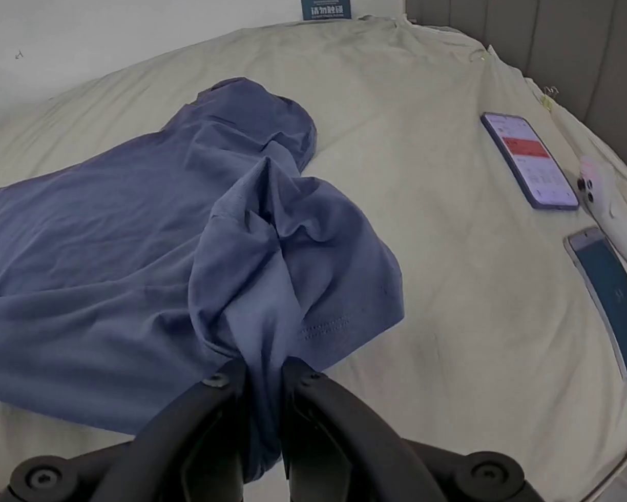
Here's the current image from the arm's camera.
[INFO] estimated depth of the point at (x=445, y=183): 0.265 m
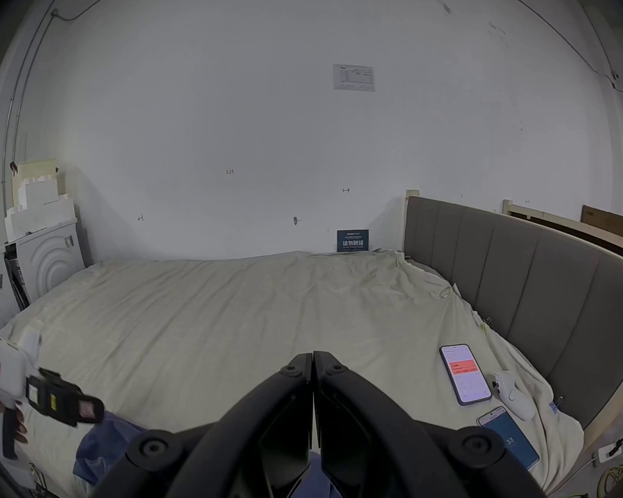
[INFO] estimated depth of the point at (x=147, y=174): 1.075 m
